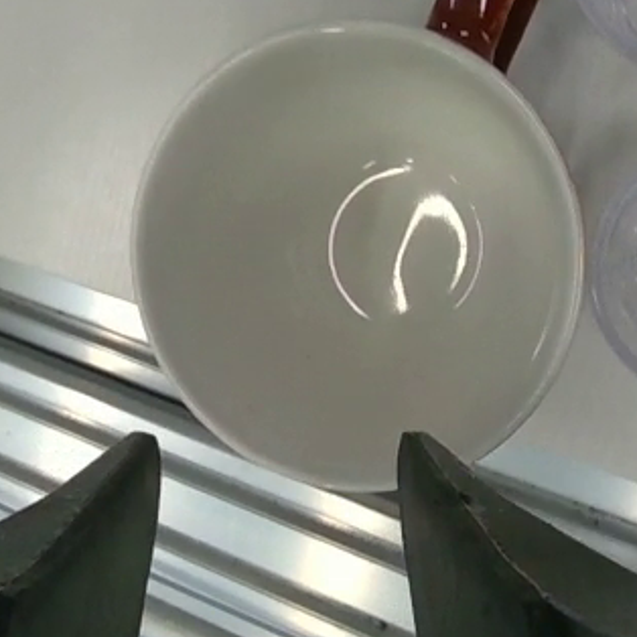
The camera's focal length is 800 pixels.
Prompt: In centimetres, what is the displacement from the camera's optical center to the big red cup? Use the axes x forward, y left, z up.
Response: (26.5, -2.1, 2.9)

